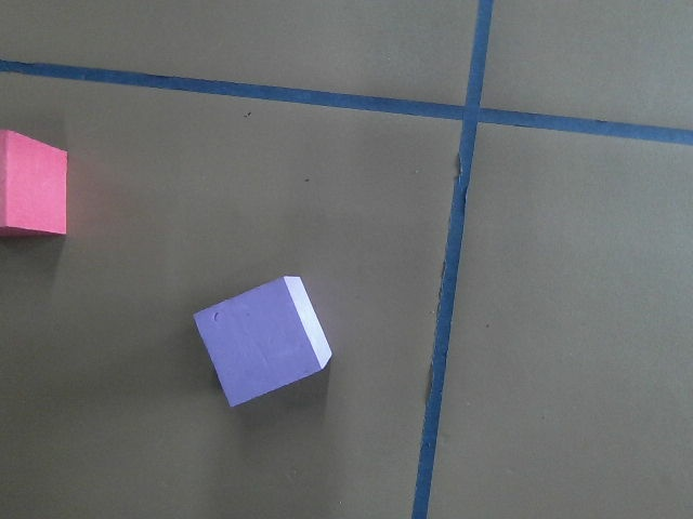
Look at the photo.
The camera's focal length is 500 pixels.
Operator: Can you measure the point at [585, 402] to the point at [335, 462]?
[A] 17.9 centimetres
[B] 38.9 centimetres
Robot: [A] 17.9 centimetres
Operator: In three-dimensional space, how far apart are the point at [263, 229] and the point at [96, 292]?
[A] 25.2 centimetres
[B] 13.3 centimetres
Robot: [B] 13.3 centimetres
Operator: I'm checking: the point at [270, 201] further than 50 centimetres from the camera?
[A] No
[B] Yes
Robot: [A] No
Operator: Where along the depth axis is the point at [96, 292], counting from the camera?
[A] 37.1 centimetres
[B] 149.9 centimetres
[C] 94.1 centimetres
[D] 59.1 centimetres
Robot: [A] 37.1 centimetres
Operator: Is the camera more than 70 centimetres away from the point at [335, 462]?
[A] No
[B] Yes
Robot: [A] No
